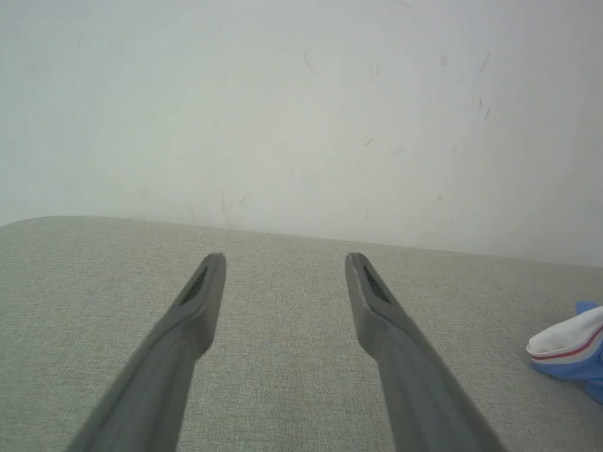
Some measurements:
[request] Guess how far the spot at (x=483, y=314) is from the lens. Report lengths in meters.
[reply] 0.319
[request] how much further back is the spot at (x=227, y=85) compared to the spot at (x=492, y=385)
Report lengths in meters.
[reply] 0.225
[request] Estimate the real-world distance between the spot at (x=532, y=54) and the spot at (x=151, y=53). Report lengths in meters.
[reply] 0.571
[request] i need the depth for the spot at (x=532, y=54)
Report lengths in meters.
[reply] 0.452
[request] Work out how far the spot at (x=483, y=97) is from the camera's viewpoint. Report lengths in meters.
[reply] 0.481
